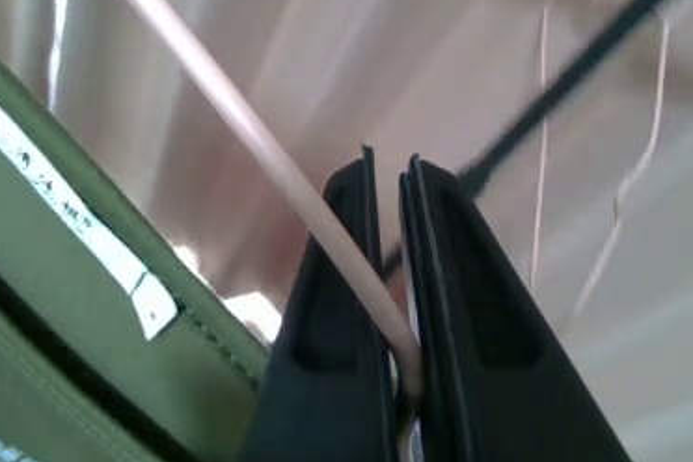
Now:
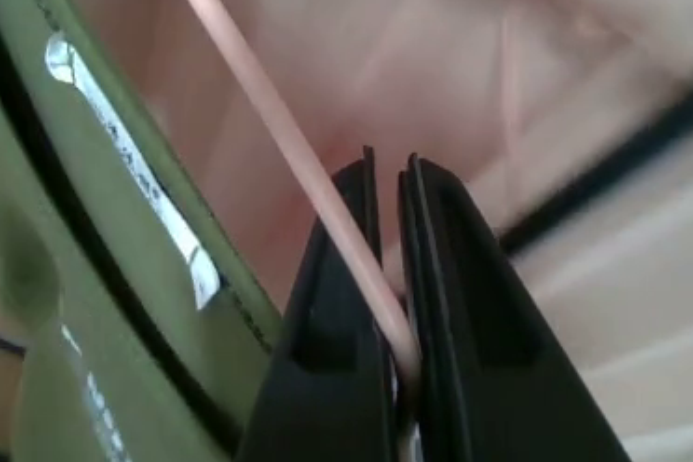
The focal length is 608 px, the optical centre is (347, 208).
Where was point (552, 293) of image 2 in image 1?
[555, 267]
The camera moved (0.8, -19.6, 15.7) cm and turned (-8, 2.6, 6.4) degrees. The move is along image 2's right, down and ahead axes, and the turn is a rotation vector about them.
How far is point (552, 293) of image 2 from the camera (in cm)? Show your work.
In image 1: (555, 267)
Lens distortion: small
Without the rotation = (555, 267) rotated by (8, -2.6, -6.4) degrees = (525, 160)
Shift in y = 160 - 293 = -133 px
Pixels from centre = 160 - 208 = -48 px
Depth = (focal length * move down - pixels from centre * move ahead) / shift = (608 * (-19.6) - (-48) * 15.7) / (-133) = (-11916.8 - (-753.6)) / (-133) = -11163.2 / (-133) = 83.9 cm
